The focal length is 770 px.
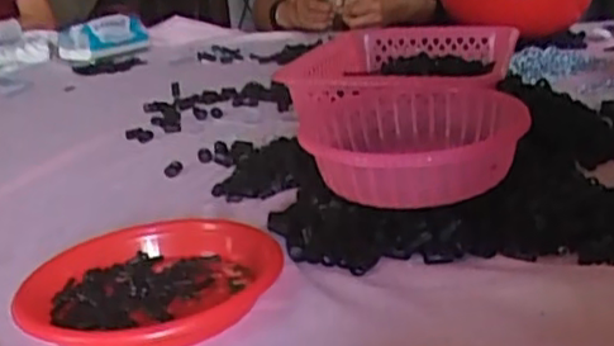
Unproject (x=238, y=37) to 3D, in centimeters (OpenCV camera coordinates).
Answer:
(-12.2, -24.2, 137.3)

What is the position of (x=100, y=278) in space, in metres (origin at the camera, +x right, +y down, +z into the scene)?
(-0.139, 0.071, 0.527)

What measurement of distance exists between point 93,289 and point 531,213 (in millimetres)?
301

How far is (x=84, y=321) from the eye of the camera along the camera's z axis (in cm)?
48.1

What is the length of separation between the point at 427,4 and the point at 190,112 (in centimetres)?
60.2

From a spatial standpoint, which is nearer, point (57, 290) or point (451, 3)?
point (57, 290)

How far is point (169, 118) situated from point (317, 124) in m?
0.264

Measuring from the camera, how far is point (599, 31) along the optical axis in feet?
3.687

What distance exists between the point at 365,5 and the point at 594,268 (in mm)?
943

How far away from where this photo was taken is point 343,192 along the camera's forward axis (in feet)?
1.778

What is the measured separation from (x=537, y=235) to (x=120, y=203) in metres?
0.351

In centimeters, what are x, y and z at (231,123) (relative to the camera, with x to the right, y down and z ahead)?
(-8.7, -5.7, 88.3)

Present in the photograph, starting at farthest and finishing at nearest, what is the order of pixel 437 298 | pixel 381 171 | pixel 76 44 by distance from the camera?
pixel 76 44, pixel 381 171, pixel 437 298

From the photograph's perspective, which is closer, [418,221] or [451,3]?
[418,221]

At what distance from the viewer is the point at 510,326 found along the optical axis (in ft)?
1.371

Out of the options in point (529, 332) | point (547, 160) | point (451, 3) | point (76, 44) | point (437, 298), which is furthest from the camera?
point (76, 44)

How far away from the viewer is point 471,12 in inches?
40.23

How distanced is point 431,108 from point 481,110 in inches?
1.93

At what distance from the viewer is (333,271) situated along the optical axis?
50.8 cm

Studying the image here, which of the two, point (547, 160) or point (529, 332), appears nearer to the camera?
point (529, 332)

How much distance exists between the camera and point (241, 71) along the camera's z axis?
124.4 cm

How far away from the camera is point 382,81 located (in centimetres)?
64.5

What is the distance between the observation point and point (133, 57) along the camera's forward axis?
1362 millimetres
